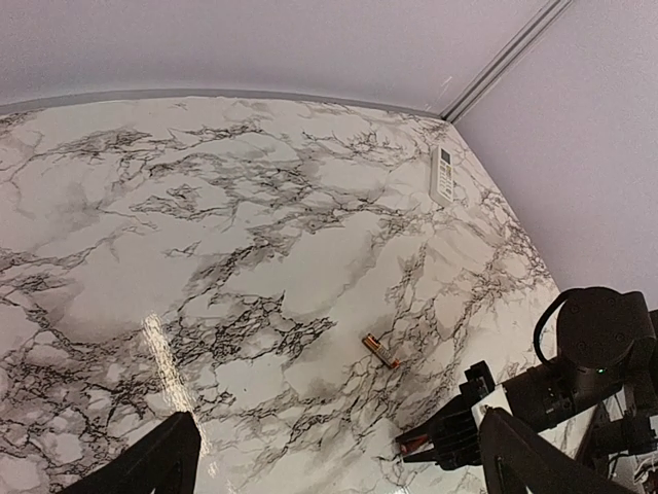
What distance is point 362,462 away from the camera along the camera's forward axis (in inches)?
10.50

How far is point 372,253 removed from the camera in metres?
0.401

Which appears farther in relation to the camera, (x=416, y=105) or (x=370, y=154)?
(x=416, y=105)

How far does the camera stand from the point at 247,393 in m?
0.254

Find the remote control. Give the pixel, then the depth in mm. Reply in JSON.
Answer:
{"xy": [443, 176], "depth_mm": 549}

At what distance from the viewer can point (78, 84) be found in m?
0.306

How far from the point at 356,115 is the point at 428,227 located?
223 millimetres

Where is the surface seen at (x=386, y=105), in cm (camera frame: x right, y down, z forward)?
(10.0, -29.3, 63.9)

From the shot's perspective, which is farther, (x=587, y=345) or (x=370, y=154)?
(x=370, y=154)

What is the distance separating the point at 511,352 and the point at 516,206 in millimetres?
412

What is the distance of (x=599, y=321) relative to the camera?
0.592ft

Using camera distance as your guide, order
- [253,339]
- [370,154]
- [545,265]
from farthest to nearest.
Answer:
[545,265] > [370,154] > [253,339]

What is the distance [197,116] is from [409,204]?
1.017ft

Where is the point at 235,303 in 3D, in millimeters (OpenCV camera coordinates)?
(-85, 42, 288)

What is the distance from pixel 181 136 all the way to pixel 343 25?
0.291 m

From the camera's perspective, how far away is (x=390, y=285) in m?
0.389

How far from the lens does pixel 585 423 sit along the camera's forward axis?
1.542 ft

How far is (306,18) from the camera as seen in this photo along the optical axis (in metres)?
0.400

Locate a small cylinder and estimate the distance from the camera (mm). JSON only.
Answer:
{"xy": [380, 351], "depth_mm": 331}
